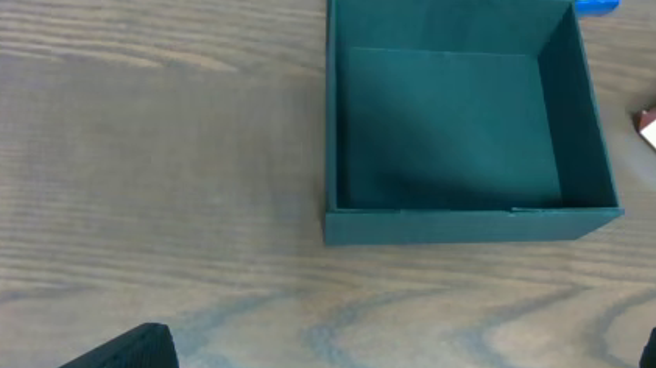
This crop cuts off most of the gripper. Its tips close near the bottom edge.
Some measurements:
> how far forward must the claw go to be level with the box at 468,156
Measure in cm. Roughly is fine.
around 32 centimetres
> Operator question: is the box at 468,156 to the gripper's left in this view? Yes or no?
no
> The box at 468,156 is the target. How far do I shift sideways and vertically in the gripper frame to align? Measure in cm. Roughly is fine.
5 centimetres to the right and 10 centimetres down
